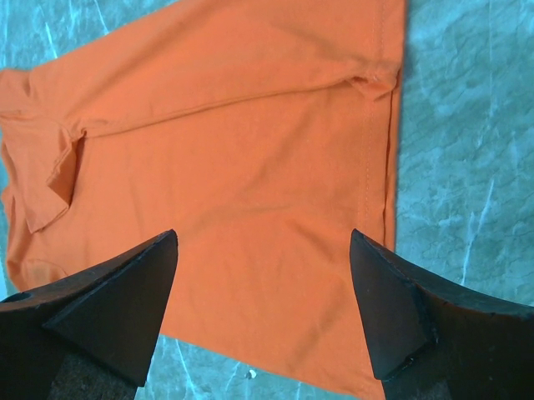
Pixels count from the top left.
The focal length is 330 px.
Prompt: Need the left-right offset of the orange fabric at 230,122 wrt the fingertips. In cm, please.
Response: left 3.3

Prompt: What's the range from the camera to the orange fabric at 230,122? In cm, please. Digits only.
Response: 28.4

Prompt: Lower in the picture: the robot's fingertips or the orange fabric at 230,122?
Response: the robot's fingertips

